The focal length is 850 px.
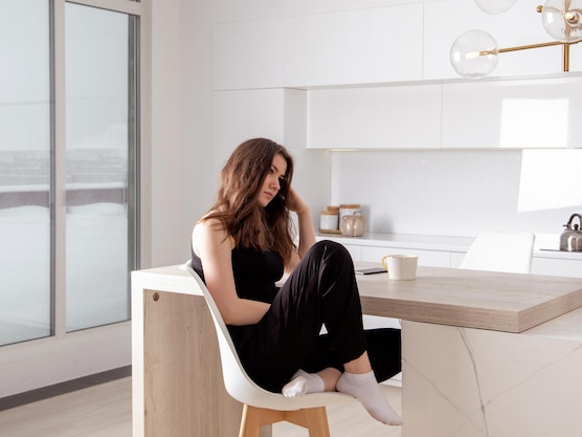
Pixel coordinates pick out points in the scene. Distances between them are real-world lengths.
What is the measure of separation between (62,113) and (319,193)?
1687 mm

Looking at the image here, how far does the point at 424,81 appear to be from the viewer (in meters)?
4.73

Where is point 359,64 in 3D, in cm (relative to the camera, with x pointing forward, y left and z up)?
(491, -39, 89)

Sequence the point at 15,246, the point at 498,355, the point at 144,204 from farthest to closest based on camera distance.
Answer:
the point at 144,204 → the point at 15,246 → the point at 498,355

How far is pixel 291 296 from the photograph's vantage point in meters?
2.51

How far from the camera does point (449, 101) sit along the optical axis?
4.76 metres

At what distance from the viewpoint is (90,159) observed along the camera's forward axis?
5011 mm

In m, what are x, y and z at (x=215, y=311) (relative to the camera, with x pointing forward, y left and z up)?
(2.53, 0.23, -0.28)

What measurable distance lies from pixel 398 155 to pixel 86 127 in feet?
6.26

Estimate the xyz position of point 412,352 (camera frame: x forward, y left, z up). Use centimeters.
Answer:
(259, -37, -41)

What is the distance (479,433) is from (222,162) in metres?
3.23

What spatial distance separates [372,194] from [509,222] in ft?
2.99

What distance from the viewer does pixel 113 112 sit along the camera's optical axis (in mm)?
5176

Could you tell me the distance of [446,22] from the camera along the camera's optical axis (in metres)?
4.61

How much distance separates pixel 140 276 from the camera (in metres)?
3.13

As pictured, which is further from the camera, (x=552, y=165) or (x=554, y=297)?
(x=552, y=165)

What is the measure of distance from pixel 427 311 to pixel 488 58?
34.9 inches

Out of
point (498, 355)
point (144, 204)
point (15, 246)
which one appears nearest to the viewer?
point (498, 355)

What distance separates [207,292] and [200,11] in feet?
11.1

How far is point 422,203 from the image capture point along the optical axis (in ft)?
17.3

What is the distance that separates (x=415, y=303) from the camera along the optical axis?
2.58 metres

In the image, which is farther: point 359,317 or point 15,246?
point 15,246

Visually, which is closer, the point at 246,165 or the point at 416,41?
the point at 246,165
